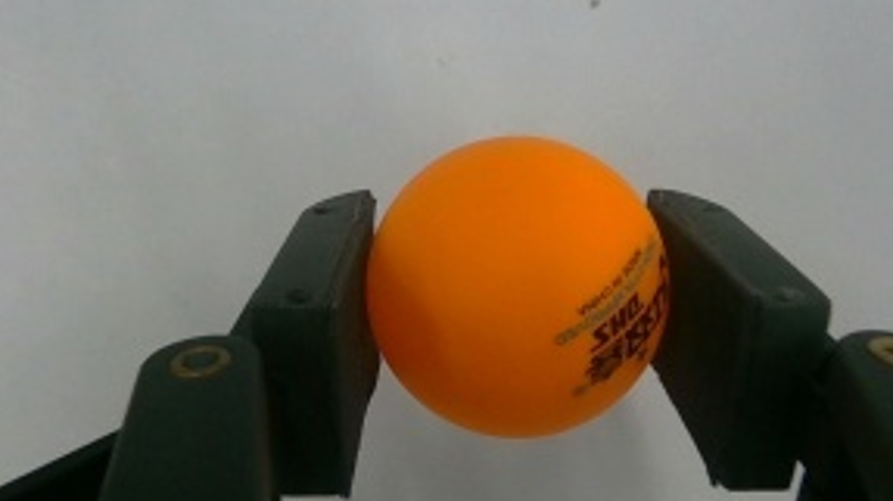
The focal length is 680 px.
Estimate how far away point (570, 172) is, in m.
0.093
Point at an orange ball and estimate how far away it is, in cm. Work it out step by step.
Position in the image: (514, 266)
Edge pixels: (368, 286), (667, 286)
Apparent size = 667 - 368 = 299 px
Real size ≈ 4.1 cm
Distance from the camera = focal length * real size / apparent size = 680 * 4.1 / 299 = 9.3 cm
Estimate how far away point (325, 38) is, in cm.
16.1
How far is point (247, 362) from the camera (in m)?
0.073
